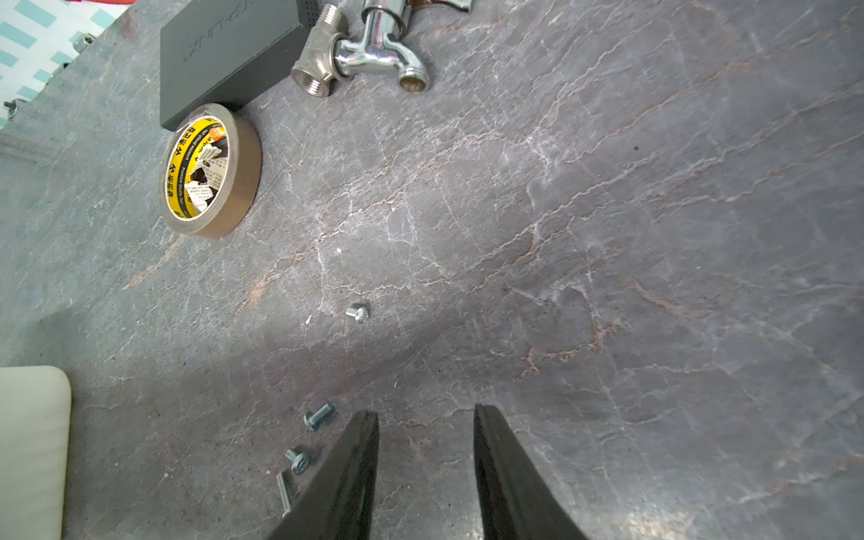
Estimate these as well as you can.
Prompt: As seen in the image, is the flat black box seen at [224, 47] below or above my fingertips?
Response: above

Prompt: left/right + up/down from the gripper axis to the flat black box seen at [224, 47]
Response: left 6.5 inches; up 4.8 inches

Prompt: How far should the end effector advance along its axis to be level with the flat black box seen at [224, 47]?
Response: 8.8 inches

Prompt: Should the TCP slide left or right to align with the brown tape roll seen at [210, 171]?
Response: left

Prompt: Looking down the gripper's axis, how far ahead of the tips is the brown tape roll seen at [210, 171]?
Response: 6.8 inches

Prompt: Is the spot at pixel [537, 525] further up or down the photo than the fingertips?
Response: down

